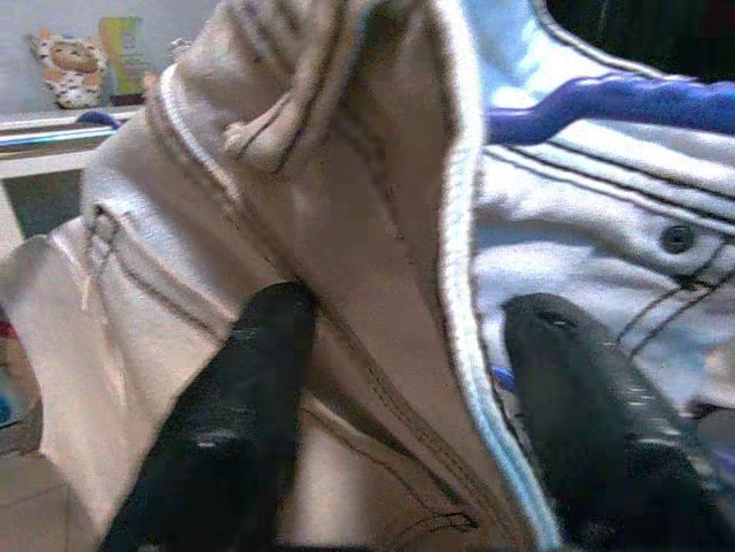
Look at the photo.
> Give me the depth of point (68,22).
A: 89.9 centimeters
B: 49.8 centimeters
A
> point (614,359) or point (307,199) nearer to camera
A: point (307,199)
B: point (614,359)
B
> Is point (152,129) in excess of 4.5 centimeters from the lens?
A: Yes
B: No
A
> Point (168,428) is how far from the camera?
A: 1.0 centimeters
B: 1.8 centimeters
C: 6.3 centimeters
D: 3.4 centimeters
C
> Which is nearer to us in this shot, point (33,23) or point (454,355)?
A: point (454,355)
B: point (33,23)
A
